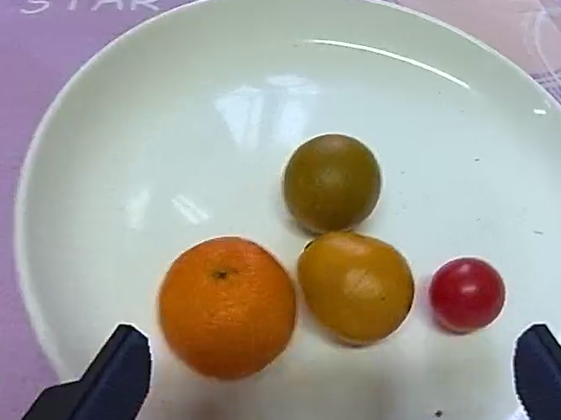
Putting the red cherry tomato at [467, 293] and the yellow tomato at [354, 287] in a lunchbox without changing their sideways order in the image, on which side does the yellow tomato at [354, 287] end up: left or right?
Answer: left
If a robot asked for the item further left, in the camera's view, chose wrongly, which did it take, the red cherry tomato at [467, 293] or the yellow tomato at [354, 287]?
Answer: the red cherry tomato
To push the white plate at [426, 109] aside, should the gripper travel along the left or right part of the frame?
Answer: right
